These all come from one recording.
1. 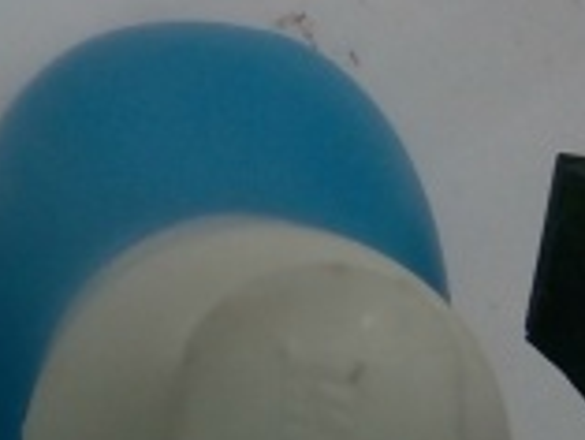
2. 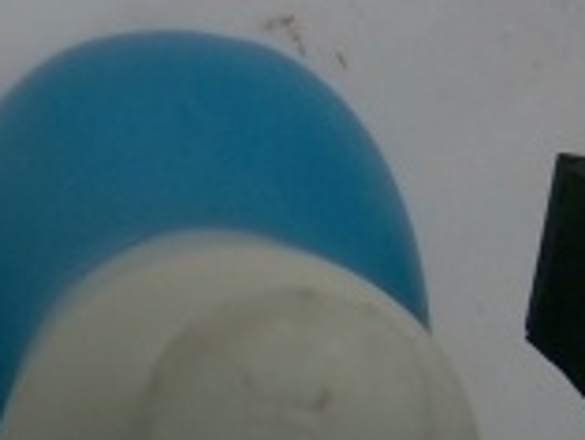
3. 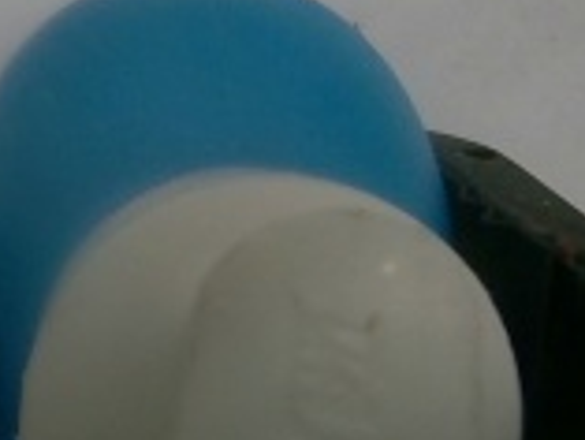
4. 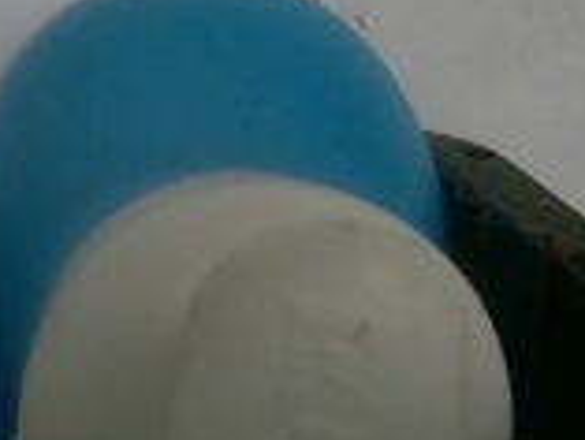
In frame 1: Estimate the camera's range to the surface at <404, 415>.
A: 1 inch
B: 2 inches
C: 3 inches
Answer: B
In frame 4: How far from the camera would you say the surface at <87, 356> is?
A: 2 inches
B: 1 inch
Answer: A
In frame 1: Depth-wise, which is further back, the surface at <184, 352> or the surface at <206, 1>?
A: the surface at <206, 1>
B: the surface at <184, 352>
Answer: A
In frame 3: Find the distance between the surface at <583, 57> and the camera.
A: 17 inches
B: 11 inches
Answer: B
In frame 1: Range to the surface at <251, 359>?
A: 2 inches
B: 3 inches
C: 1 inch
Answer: A
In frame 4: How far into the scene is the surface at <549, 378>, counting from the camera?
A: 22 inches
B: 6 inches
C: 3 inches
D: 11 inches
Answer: C
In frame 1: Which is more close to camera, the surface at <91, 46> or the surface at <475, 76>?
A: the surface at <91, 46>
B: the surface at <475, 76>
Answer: A
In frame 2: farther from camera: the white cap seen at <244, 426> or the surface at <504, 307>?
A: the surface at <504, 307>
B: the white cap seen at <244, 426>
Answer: A
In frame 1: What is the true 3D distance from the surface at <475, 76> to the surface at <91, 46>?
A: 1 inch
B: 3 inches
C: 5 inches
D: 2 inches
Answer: C
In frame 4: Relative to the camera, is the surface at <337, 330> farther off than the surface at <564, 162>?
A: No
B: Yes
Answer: A
